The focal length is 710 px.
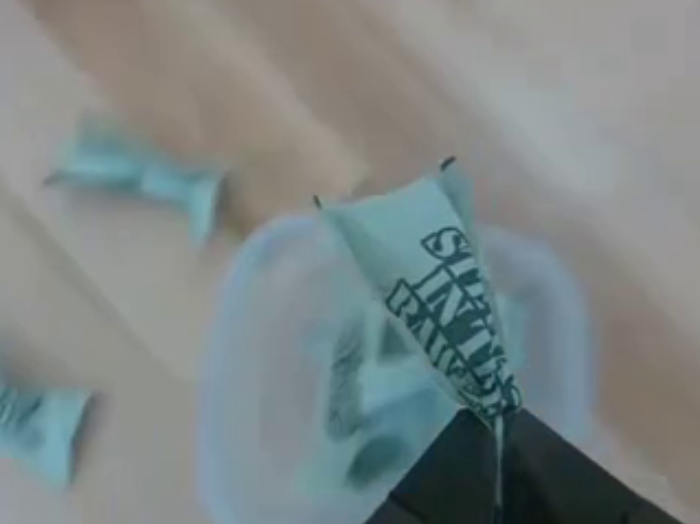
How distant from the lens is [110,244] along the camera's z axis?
0.777 ft

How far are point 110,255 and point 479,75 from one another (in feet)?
0.423

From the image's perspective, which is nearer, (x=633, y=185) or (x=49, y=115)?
(x=633, y=185)

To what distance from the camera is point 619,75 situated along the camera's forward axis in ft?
0.698

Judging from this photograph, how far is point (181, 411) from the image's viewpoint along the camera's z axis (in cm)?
22.7

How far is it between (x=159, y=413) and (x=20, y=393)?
0.044 meters

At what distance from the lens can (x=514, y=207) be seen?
0.215 meters

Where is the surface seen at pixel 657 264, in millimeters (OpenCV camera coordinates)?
(92, 1, 205)

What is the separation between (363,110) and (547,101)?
0.057 m

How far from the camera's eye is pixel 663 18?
0.212 meters

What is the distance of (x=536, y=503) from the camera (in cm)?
7.5

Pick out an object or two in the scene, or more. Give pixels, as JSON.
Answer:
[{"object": "sachet", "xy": [433, 290]}]

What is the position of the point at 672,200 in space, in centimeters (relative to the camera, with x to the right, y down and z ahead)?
(9.6, -1.8, 20.6)

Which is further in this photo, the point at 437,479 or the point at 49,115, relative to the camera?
the point at 49,115

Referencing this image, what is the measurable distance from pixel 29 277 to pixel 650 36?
0.209m

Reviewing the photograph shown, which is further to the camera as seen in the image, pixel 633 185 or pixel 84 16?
pixel 84 16

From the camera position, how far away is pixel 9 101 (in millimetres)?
248

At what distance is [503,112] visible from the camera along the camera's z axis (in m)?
0.218
